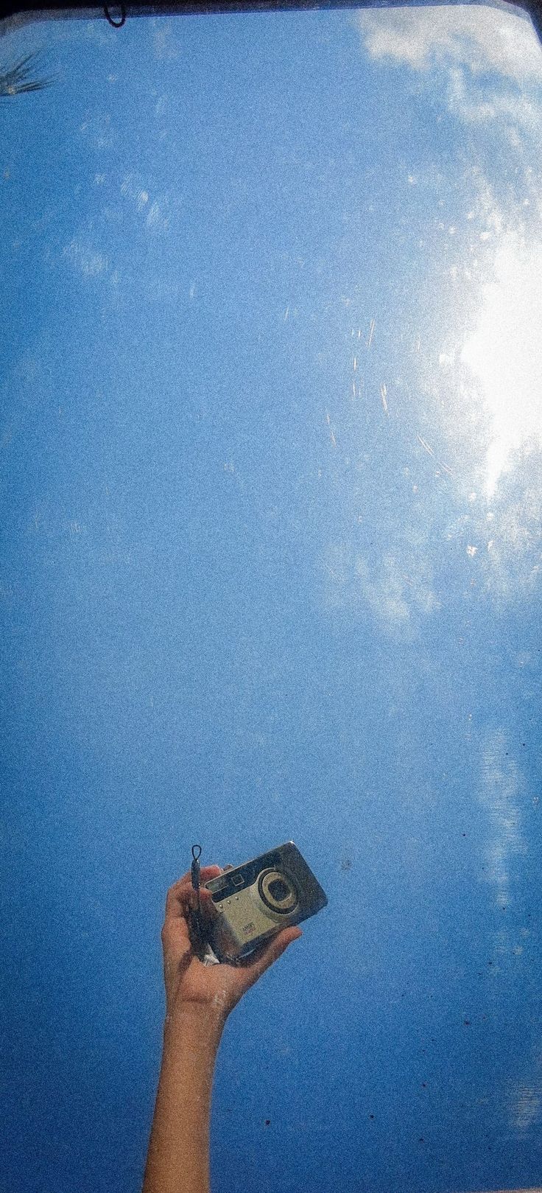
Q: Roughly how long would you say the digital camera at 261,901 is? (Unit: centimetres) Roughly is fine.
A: Approximately 12 centimetres.
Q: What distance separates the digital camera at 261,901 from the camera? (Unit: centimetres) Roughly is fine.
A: Approximately 61 centimetres.
